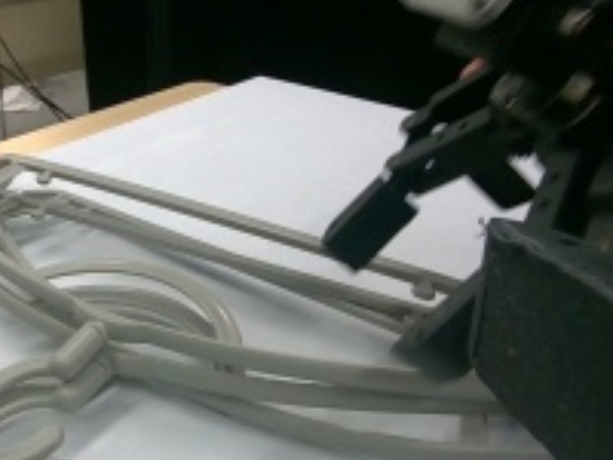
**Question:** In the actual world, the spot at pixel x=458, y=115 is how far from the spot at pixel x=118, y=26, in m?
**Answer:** It comes to 1.329 metres.

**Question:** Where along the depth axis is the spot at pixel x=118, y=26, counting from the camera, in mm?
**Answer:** 1456 millimetres from the camera.

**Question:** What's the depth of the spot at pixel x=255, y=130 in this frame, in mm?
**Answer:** 596 millimetres or so.

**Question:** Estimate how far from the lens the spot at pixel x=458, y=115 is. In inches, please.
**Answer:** Maybe 11.6 inches.

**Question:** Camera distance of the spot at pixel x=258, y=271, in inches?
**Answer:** Somewhere near 14.7 inches.

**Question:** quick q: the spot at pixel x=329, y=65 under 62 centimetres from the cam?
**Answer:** no

